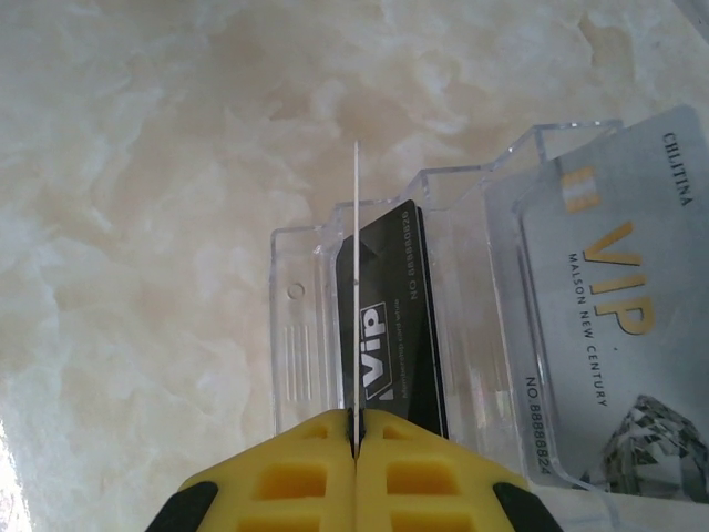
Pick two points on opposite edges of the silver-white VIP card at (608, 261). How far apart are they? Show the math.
True size ≈ 8.4 cm
Edges: (608, 137), (608, 489)
Apparent size = 489 - 137 = 352 px
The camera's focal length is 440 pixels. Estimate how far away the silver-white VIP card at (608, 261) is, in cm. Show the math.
Depth = focal length · true size / apparent size = 440 · 8.4 / 352 = 10.5 cm
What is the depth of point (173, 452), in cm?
17.3
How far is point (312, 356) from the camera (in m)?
0.186
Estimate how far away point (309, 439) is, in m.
0.077
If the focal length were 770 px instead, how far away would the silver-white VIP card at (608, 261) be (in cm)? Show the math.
Depth = focal length · true size / apparent size = 770 · 8.4 / 352 = 18.4 cm
